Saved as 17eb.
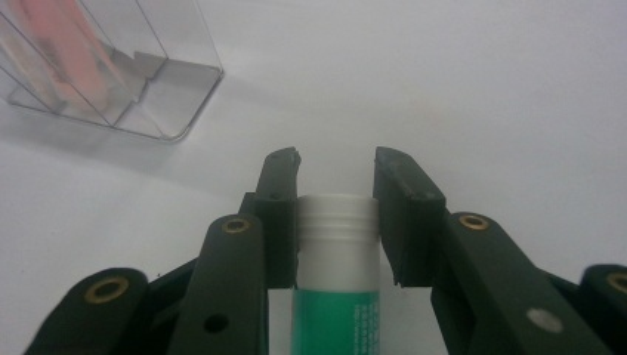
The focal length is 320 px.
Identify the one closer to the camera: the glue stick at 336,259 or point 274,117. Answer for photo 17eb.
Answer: glue stick at 336,259
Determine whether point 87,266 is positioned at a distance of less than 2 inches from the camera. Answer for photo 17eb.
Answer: No
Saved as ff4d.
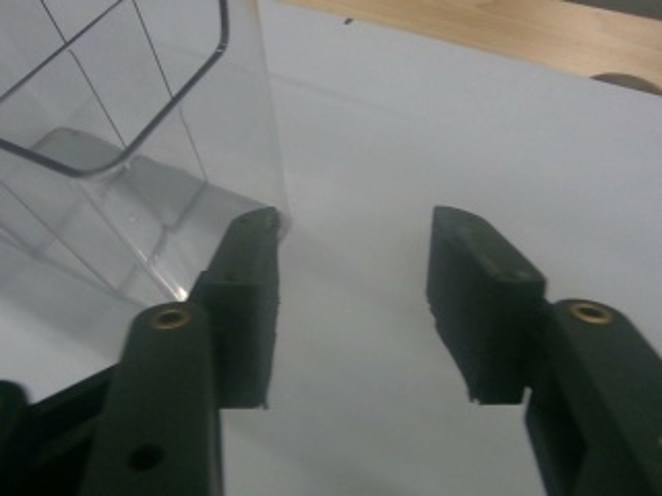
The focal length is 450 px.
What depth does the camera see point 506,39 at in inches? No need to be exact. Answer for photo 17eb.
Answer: 8
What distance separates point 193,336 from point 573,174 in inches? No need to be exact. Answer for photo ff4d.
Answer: 7
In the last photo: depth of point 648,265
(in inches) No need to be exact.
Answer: 7
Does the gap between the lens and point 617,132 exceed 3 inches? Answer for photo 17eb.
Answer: Yes
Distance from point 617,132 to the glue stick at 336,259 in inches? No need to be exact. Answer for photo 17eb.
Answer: 6
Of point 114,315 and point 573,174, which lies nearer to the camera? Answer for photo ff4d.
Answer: point 114,315
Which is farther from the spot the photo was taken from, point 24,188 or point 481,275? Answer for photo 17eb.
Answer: point 24,188
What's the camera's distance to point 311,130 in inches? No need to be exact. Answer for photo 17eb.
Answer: 7
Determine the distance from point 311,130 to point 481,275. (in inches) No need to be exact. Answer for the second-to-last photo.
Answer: 5
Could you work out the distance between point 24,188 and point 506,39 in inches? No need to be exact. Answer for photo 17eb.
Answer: 11
